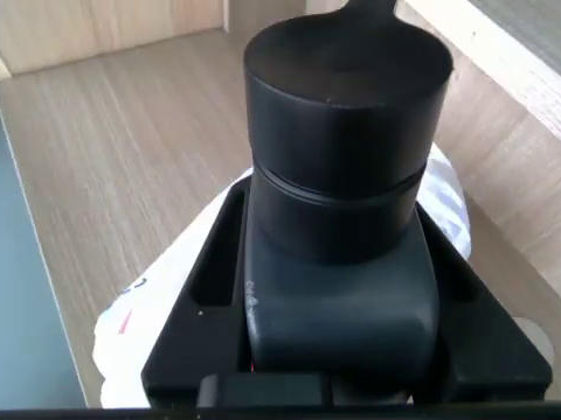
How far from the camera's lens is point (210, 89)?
1.754 ft

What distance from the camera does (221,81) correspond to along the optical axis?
0.545 meters

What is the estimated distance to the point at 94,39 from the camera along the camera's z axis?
544 millimetres

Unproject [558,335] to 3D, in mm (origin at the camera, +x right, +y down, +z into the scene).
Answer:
(304, 138, 412)

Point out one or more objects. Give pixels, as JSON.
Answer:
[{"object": "round black cap", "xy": [345, 88]}]

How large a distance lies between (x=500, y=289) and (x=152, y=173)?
42.8 cm

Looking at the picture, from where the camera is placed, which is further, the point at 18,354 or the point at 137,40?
the point at 18,354

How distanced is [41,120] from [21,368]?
73.6 cm

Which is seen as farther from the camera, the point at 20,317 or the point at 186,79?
the point at 20,317

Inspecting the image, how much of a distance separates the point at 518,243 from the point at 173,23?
55.8cm

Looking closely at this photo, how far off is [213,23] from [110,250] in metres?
0.398

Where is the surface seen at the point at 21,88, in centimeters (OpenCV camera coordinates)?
(-33.5, -15.8, 49.5)

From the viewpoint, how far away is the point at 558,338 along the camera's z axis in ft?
1.349

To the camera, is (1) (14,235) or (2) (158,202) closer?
(2) (158,202)

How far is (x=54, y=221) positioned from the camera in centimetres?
40.7

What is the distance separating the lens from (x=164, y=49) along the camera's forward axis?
0.564 m

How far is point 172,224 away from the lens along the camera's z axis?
422mm

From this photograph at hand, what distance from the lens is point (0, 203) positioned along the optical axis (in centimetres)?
111.4
